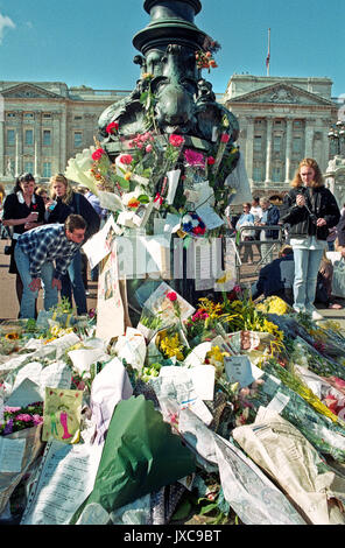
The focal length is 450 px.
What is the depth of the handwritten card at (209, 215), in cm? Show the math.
Opposite edges: (202, 204), (217, 228)
True size ~ 21.2 cm
Apparent size = sqrt((217 - 202)**2 + (228 - 204)**2) = 28 px
Distance from the camera = focal length * true size / apparent size = 450 * 21.2 / 28 = 340.7 cm
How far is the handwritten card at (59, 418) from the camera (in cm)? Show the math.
Opposite edges: (62, 389), (62, 441)
True size ~ 27.2 cm
Apparent size = 441 - 389 = 52 px
Distance from the camera = focal length * true size / apparent size = 450 * 27.2 / 52 = 235.4 cm
